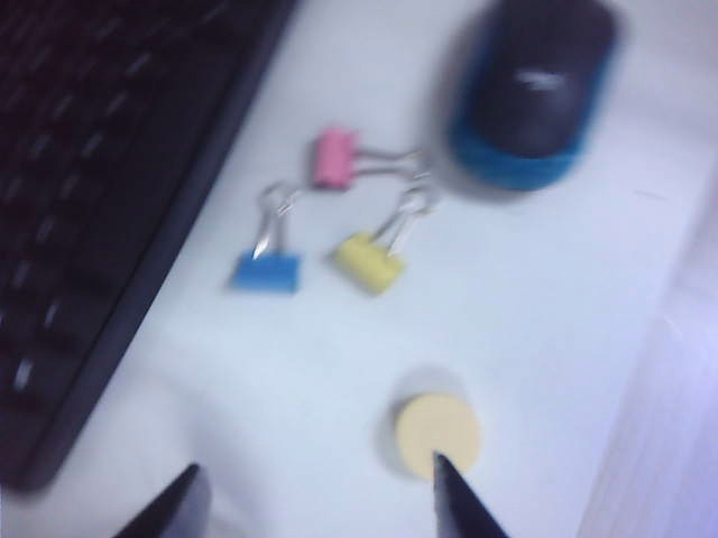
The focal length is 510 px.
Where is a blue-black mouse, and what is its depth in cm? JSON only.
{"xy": [534, 83], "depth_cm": 19.2}
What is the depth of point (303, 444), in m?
0.206
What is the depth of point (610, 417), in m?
0.201
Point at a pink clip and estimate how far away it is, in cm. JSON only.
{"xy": [332, 170], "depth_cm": 22.3}
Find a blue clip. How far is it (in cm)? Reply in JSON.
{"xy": [265, 269], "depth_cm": 21.5}
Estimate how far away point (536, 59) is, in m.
0.194
